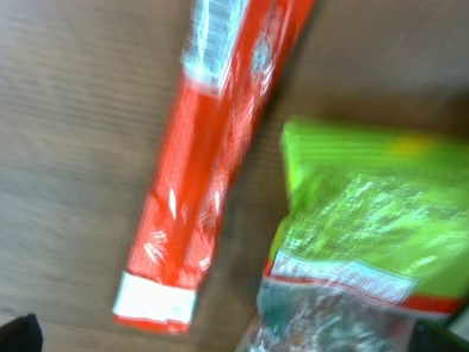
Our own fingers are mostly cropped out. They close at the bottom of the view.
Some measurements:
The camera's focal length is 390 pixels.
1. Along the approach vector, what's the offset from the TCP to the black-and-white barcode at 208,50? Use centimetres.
5.1 cm
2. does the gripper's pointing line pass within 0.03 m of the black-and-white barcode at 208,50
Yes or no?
no
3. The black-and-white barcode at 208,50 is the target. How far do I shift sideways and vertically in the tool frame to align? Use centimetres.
0.5 cm to the left / 6.2 cm up
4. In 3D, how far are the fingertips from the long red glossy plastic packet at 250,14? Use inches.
3.5 in
